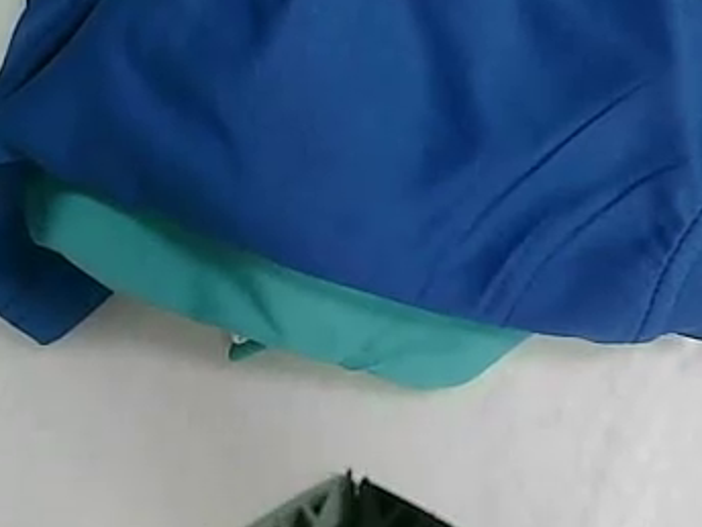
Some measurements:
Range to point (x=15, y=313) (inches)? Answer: 12.4 inches
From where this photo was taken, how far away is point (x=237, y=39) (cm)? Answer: 25.5 centimetres
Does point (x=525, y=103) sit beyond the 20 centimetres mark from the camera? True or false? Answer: True
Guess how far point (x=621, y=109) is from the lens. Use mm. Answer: 255 millimetres
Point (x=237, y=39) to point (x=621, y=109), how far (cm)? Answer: 10.6 centimetres
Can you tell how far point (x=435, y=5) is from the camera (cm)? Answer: 26.1 centimetres
